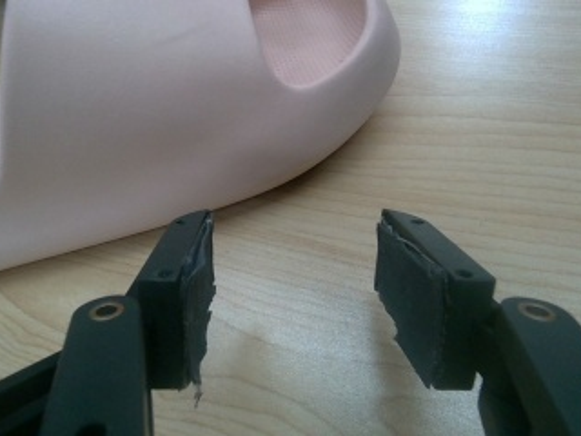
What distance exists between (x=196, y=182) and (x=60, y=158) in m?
0.043

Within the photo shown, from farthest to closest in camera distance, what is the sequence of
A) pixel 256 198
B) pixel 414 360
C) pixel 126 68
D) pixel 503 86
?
pixel 503 86, pixel 256 198, pixel 126 68, pixel 414 360

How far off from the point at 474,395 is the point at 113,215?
0.123m

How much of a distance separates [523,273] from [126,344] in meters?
0.119

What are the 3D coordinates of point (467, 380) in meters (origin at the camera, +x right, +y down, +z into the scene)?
(0.033, 0.031, 0.076)

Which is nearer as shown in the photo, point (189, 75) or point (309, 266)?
point (189, 75)

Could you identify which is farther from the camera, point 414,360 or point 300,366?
point 300,366

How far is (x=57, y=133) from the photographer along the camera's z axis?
0.111 m

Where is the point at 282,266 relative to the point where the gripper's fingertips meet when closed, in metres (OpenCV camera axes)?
(-0.004, 0.010, 0.024)

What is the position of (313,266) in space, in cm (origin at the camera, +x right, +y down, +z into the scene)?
(0.7, 1.6, 13.5)

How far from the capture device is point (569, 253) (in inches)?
5.08

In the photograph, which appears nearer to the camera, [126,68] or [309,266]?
[126,68]

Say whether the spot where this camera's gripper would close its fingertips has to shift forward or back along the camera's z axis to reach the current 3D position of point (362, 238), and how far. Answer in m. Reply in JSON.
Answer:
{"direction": "forward", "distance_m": 0.027}

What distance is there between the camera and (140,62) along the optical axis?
11.1cm

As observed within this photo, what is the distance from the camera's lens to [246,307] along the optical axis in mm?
129

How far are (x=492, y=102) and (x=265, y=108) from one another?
10.3cm

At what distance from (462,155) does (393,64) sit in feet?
0.143

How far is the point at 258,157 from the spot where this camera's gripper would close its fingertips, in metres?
0.037

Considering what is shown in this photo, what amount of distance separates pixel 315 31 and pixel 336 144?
50mm

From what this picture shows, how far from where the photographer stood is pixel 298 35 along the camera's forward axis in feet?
0.537

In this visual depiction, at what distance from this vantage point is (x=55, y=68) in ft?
0.343

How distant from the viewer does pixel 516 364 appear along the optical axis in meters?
0.060

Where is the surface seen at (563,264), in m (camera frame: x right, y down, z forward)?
(0.084, 0.014, 0.127)

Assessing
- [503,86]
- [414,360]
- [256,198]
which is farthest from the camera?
[503,86]

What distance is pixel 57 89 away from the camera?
106 millimetres

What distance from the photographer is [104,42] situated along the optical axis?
0.107 meters

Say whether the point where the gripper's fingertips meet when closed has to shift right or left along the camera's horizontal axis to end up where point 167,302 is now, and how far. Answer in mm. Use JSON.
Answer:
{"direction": "left", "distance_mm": 22}
